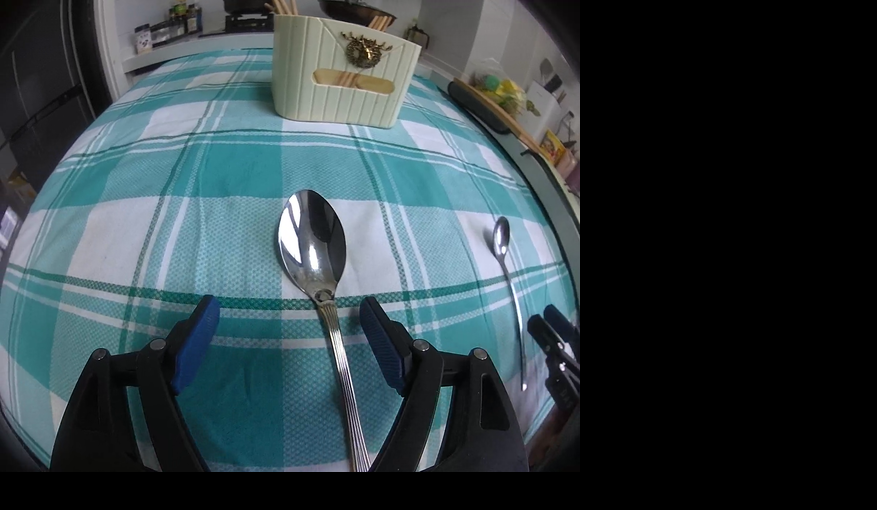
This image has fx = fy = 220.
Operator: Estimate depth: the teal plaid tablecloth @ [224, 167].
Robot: From where the picture was taken, the teal plaid tablecloth @ [224, 167] is about 17.4 centimetres away.
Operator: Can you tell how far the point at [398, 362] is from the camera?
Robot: The distance from the camera to the point at [398, 362] comes out to 6.4 centimetres.
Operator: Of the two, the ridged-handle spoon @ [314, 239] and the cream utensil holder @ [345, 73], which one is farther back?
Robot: Of the ridged-handle spoon @ [314, 239] and the cream utensil holder @ [345, 73], the camera is farther from the cream utensil holder.
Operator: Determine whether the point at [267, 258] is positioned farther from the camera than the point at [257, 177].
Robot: no
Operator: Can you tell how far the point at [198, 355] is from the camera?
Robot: From the lens, the point at [198, 355] is about 7.8 centimetres away.
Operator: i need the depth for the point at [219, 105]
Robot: In this image, the depth of the point at [219, 105] is roughly 23.9 centimetres.
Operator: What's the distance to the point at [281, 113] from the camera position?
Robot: The distance from the camera to the point at [281, 113] comes out to 22.3 centimetres.
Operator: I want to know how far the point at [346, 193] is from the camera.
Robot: The photo places the point at [346, 193] at a depth of 16.6 centimetres.
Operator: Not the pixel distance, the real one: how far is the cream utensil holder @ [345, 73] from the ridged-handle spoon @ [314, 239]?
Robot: A string stretched from the cream utensil holder @ [345, 73] to the ridged-handle spoon @ [314, 239] would measure 17.8 centimetres.
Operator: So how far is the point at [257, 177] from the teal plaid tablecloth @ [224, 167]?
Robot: The direct distance between the point at [257, 177] and the teal plaid tablecloth @ [224, 167] works out to 3.1 centimetres.
